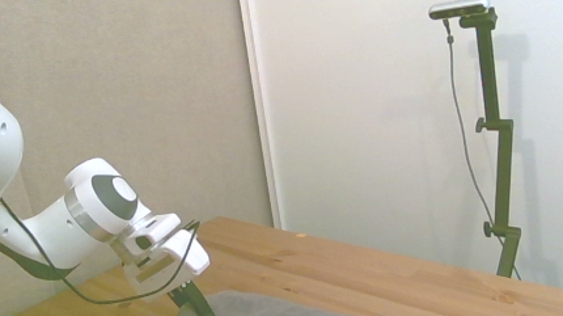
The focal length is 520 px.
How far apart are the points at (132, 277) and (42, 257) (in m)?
0.21
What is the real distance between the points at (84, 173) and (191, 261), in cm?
21.5
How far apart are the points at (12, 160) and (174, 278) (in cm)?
34.8
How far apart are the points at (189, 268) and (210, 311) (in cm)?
11.6
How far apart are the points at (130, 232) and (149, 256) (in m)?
0.05
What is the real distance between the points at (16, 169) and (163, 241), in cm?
26.8
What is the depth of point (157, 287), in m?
0.89
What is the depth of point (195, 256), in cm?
81.7
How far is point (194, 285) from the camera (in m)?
0.88
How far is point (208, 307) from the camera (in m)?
0.88
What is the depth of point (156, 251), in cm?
82.1
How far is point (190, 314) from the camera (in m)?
0.89
